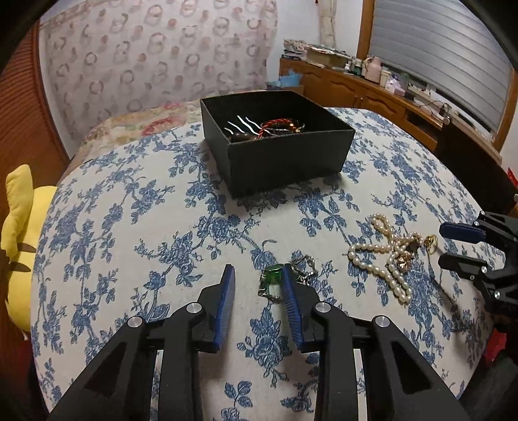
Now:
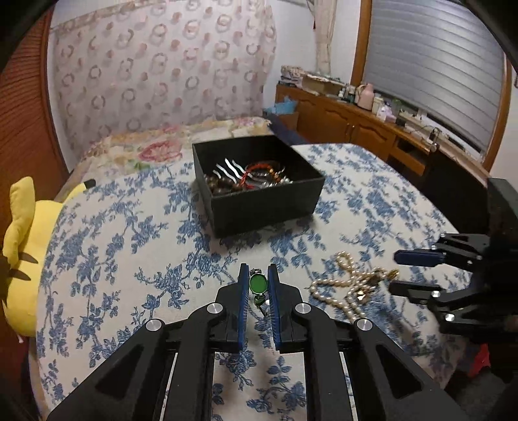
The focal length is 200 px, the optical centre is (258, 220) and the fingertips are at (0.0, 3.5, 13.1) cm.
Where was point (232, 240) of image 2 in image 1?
[253, 200]
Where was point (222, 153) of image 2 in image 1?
[234, 107]
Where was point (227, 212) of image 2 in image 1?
[246, 163]
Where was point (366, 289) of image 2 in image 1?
[407, 256]
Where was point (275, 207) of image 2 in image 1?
[298, 164]
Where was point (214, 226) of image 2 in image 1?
[231, 184]
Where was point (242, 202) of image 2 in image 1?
[264, 152]
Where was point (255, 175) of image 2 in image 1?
[273, 130]
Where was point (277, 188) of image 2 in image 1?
[303, 137]
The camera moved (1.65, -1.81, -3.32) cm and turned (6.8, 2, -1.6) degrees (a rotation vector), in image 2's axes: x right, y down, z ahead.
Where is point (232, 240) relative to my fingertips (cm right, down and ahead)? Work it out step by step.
Same point in image 1: (253, 200)
Lens distortion: small
Without the rotation = (253, 200) rotated by (-6.8, -2, 1.6) degrees = (246, 224)
Parallax in y = 224 − 240 = -16 px
Pixels from centre = 224 − 220 = 4 px
Depth = (focal length × move down − pixels from centre × move ahead) / parallax = (200 × (-1.81) − 4 × (-3.32)) / (-16) = (-362 − (-13.28)) / (-16) = -348.72 / (-16) = 21.8 cm
Right of the camera = (x − centre x) × depth / focal length = (232 − 258) × 21.8 / 200 = -2.8 cm
Down from the camera = (y − centre y) × depth / focal length = (240 − 220) × 21.8 / 200 = 2.2 cm
Offset = (right, down, depth) − fingertips = (-2.8, 2.2, 21.8) − (0.0, 3.5, 13.1) = (-2.8, -1.3, 8.7) cm
Is that point where the fingertips would close? no
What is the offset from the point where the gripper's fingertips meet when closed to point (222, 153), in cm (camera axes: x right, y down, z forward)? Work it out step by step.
Same point in image 1: (234, 107)
Lens distortion: too large to triangulate
Depth ≈ 27.0 cm
Right of the camera ≈ -5.2 cm
Down from the camera ≈ -9.5 cm
Offset = (right, down, depth) − fingertips = (-5.2, -9.5, 27.0) − (0.0, 3.5, 13.1) = (-5.2, -13.0, 13.9) cm
Is that point where the fingertips would close? no
